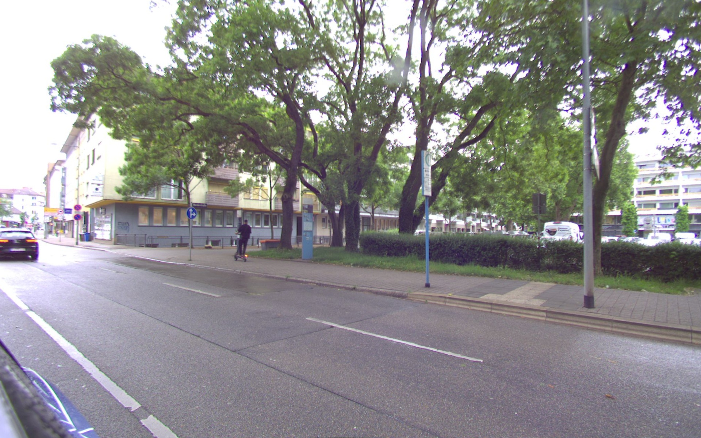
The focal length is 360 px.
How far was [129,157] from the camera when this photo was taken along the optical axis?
2675 centimetres

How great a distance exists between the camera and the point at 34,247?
16.2 metres

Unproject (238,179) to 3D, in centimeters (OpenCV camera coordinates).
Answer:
(-991, -346, 3374)

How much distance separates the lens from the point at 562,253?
12294 millimetres

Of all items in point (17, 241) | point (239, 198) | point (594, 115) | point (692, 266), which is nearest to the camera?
point (594, 115)

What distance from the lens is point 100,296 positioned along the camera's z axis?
793 cm

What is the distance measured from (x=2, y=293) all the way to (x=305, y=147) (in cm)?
1725

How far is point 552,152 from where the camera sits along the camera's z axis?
2303 cm

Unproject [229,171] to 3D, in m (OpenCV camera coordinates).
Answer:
(-12.40, -4.87, 39.08)

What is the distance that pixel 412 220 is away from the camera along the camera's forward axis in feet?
71.5

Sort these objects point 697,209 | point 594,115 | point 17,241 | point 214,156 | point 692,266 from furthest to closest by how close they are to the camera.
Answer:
1. point 697,209
2. point 214,156
3. point 17,241
4. point 692,266
5. point 594,115

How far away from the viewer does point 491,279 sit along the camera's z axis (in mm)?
10349

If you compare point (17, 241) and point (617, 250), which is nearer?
point (617, 250)

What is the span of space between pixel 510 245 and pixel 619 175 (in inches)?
1746

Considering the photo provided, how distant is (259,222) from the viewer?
49.0 m

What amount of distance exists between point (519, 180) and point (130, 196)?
28.8 m

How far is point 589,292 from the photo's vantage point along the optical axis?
26.9ft

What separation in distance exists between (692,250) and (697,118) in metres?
4.80

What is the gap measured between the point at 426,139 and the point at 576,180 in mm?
42275

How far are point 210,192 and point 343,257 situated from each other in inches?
1065

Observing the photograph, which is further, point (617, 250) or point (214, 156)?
point (214, 156)

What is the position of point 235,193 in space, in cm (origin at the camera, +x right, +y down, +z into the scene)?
(-1014, -220, 3381)

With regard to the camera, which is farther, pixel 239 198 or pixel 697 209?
pixel 697 209
